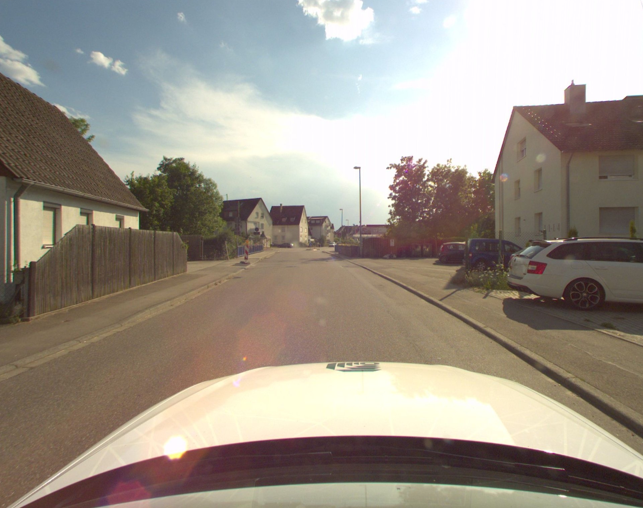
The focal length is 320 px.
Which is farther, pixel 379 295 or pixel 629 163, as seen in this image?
pixel 629 163

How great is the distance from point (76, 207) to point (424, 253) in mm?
26040

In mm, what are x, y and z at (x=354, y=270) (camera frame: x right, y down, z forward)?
(1845, 879, 17292)

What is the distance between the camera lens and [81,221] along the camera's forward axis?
10725mm

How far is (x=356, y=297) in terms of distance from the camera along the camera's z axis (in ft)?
30.1

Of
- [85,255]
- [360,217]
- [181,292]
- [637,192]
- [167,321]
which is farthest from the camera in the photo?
[360,217]

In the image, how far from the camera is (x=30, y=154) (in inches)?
370

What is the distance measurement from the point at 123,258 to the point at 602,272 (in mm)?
11994

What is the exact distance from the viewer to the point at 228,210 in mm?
80406

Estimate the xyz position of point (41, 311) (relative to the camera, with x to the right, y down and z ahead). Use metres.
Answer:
(-5.43, 1.10, 6.92)

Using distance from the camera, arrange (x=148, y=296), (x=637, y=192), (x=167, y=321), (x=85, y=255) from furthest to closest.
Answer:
(x=637, y=192) → (x=148, y=296) → (x=85, y=255) → (x=167, y=321)

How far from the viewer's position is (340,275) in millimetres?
15439

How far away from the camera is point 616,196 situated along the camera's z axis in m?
15.2

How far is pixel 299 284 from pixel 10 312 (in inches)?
302

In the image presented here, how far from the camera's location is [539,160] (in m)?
18.5

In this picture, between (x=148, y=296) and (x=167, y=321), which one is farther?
(x=148, y=296)

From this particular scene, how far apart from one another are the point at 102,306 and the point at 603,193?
70.4 feet

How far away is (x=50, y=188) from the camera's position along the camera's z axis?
8.79 meters

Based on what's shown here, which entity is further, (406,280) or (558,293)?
(406,280)

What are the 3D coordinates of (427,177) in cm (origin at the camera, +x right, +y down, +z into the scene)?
(1414, -1000, 4132)

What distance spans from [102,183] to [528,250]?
1455 centimetres

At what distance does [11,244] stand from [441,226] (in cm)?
3586

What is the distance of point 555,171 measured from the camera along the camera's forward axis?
1647cm
